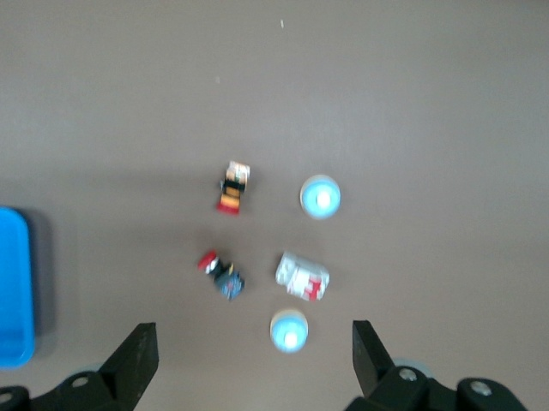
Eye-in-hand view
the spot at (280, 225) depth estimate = 54.3 centimeters
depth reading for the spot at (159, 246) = 54.3 centimeters
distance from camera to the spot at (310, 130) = 52.1 centimeters
